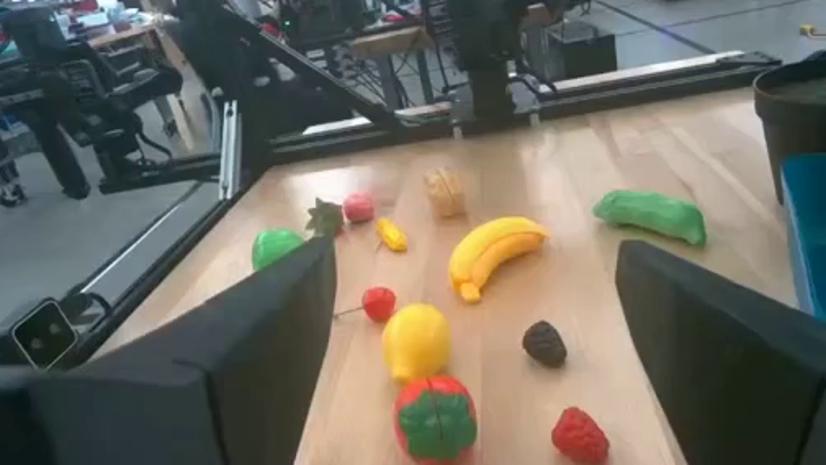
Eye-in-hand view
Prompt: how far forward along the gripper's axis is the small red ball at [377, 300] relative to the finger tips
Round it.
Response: 24 cm ahead.

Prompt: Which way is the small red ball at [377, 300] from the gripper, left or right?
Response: The small red ball at [377, 300]? left.

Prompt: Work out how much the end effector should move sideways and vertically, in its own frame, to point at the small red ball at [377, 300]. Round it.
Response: It's 5 cm left and 16 cm down in the gripper's frame.

